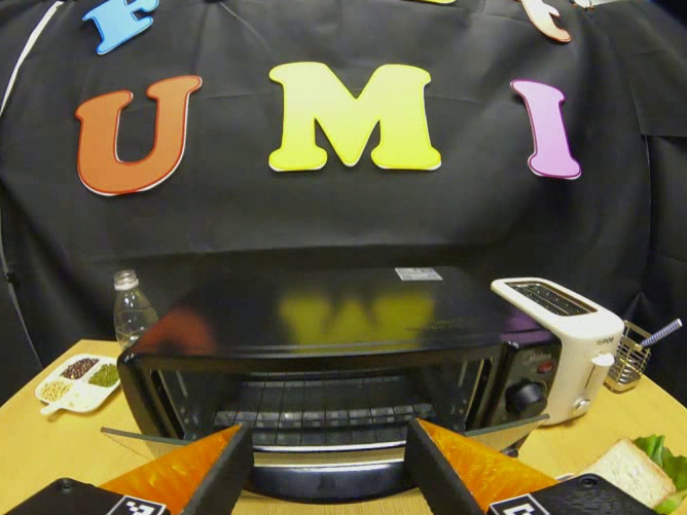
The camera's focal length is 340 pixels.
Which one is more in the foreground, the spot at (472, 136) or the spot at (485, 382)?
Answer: the spot at (485, 382)
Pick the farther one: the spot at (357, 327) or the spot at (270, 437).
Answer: the spot at (270, 437)
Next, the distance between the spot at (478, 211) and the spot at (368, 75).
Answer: 0.371 metres
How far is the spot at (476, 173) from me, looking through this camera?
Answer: 0.587 metres
